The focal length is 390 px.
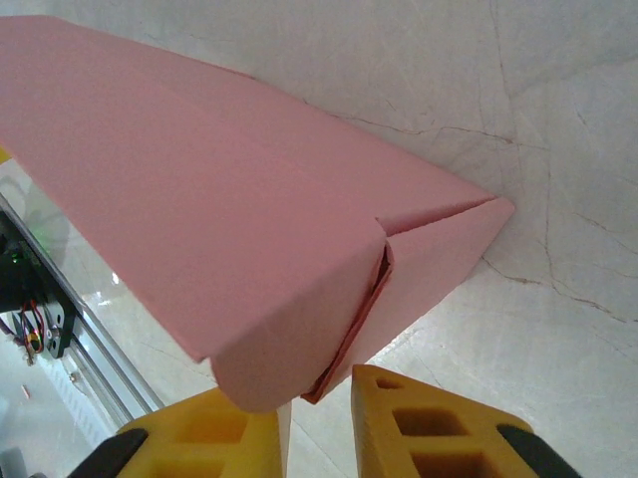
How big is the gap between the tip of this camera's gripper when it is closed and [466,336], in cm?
9.7

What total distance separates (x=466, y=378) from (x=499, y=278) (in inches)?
1.86

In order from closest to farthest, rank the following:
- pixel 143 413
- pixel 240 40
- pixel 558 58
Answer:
pixel 558 58
pixel 240 40
pixel 143 413

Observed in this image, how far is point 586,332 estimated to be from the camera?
141 mm

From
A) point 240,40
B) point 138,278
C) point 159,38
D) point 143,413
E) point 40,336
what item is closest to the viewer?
point 138,278

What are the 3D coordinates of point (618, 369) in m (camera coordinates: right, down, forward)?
(0.107, 0.046, 0.137)

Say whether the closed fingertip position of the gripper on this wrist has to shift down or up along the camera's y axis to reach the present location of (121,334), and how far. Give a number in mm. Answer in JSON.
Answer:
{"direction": "down", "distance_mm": 46}

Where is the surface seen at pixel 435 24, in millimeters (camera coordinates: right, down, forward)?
(49, -89, 159)

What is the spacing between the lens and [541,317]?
14.9 cm

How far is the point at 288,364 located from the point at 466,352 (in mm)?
123

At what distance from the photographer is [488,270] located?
0.517 ft

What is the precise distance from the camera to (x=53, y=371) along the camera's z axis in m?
0.428

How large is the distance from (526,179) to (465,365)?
0.081 meters

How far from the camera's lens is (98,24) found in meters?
0.302

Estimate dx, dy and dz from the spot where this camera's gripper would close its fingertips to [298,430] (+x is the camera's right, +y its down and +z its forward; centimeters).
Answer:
(-1.1, 7.6, 13.5)

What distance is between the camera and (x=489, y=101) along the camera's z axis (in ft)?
0.494

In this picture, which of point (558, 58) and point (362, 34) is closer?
point (558, 58)

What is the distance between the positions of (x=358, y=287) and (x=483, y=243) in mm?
87

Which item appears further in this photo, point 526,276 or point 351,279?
point 526,276

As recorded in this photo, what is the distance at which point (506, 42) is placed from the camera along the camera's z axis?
0.476ft

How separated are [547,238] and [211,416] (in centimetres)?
13.3

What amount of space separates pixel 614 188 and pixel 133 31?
30.5 centimetres

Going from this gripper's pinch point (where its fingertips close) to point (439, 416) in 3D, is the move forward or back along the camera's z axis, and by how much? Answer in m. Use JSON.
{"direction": "back", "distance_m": 0.022}

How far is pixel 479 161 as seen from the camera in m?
0.155

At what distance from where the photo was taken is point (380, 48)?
174 millimetres

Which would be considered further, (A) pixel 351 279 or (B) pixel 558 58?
(B) pixel 558 58

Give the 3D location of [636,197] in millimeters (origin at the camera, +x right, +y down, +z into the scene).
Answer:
(107, -14, 129)
